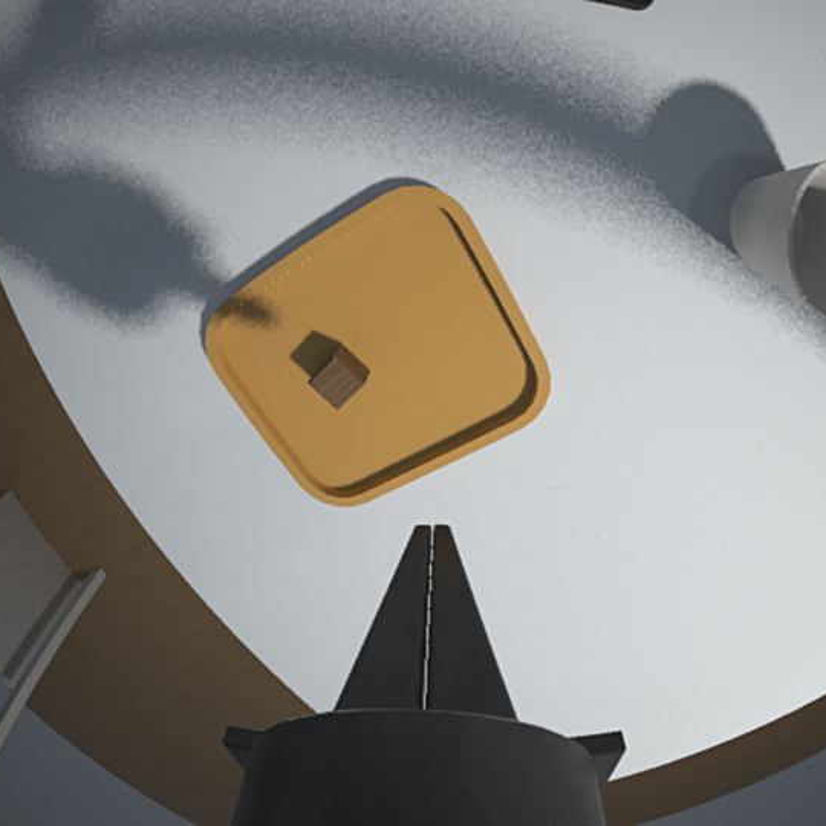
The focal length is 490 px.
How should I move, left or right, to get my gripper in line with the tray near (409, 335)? It's left for the tray near (409, 335).
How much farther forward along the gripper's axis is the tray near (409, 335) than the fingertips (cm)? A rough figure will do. About 13 cm.
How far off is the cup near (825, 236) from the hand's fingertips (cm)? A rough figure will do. Distance is 28 cm.
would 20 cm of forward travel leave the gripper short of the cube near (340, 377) nope
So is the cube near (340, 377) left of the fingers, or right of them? Left, judging by the image.
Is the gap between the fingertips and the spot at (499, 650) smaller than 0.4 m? yep
